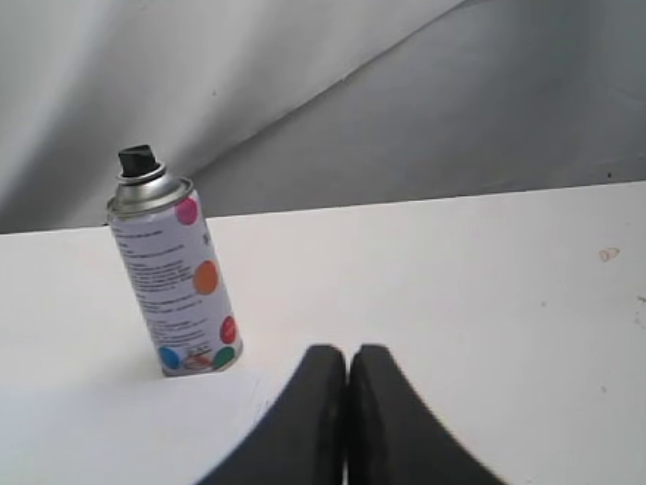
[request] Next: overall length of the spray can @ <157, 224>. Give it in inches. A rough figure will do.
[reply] Maybe 6 in.
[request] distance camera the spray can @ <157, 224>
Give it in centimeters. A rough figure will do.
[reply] Close to 46 cm.
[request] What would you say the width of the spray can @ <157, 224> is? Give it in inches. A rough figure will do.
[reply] I'd estimate 2 in.
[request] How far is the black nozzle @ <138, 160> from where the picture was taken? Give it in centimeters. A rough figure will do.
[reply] 46 cm, roughly.
